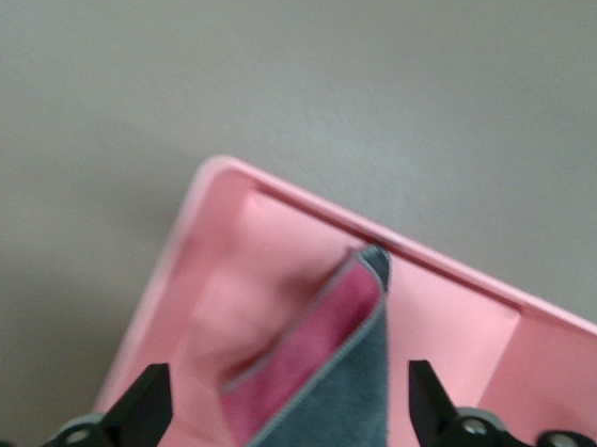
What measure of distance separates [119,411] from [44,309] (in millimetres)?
243

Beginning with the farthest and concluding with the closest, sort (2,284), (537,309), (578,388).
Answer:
(2,284) → (537,309) → (578,388)

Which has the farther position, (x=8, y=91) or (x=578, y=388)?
(x=8, y=91)

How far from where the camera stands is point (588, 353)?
0.232 meters

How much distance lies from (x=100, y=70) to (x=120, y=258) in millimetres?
139

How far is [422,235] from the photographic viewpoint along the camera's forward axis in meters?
0.302

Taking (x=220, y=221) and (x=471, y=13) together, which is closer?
(x=220, y=221)

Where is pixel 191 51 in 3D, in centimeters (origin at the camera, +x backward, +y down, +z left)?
(-30.2, -12.5, 7.8)

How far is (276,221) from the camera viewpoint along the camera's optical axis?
301 mm

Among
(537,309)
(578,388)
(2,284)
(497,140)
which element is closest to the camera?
(578,388)

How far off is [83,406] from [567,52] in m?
0.447

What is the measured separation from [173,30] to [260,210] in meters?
0.146

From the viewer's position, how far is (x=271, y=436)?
0.861ft

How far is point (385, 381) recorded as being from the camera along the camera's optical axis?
0.261 meters

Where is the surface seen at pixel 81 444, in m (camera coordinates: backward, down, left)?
(-0.104, 0.054, 0.053)

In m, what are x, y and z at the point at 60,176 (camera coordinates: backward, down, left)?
(-0.312, -0.035, 0.176)

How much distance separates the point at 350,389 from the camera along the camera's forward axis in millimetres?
262

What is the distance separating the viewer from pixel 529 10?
0.289 meters

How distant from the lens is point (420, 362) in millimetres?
143

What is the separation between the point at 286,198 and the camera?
29.8cm

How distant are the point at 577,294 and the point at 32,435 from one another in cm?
42.6

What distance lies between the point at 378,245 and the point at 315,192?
0.060 metres

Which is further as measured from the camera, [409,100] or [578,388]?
[409,100]
